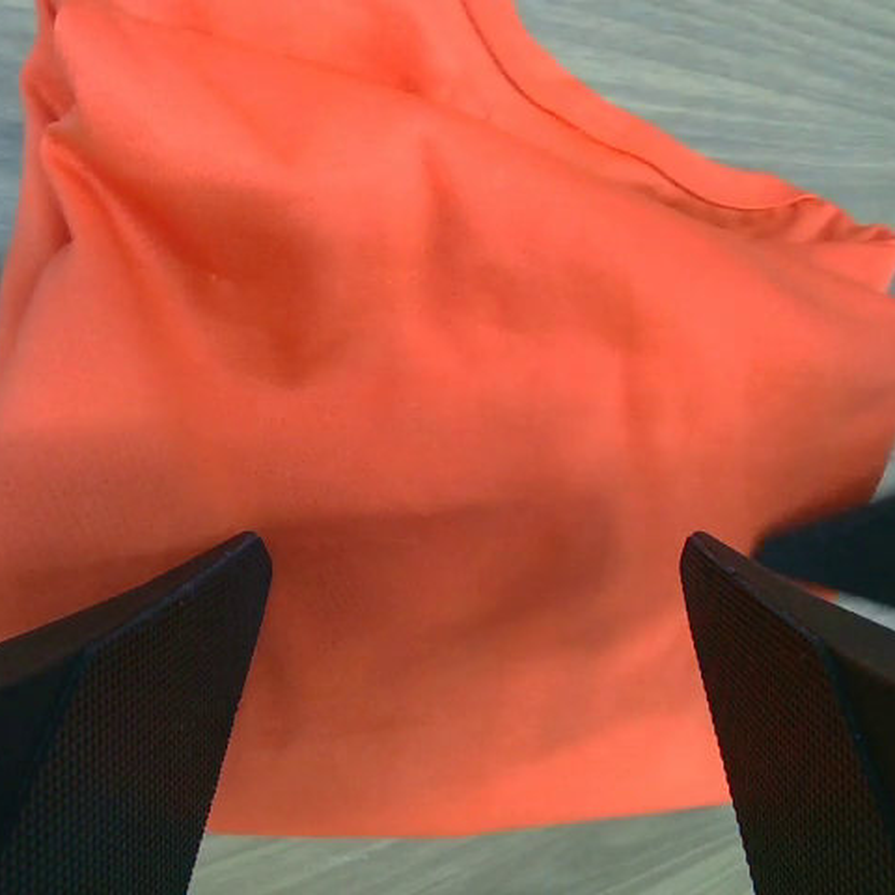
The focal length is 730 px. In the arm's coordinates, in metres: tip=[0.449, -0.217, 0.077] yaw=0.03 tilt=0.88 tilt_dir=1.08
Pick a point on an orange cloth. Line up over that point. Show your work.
Orange cloth: pixel (360, 293)
Going straight down, the gripper lands at: (420, 525)
Gap right in the image ≈ -0.011 m
Gap up in the image ≈ 0.052 m
Image right, in the arm's axes = (cos(yaw), sin(yaw)) = (cos(0.03), sin(0.03)) = (1.000, 0.030)
Image up, in the arm's axes = (-sin(yaw), cos(yaw)) = (-0.030, 1.000)
Move = gap right · image right + gap up · image up = -0.011 · (1.000, 0.030) + 0.052 · (-0.030, 1.000) = (-0.013, 0.052) m
New position = tip + move = (0.449, -0.217) + (-0.013, 0.052) = (0.436, -0.165) m
Length of the move = √((-0.013)² + 0.052²) = 0.054 m
Lined up already (within 0.02 m)? 0.054 ≥ 0.02, so no
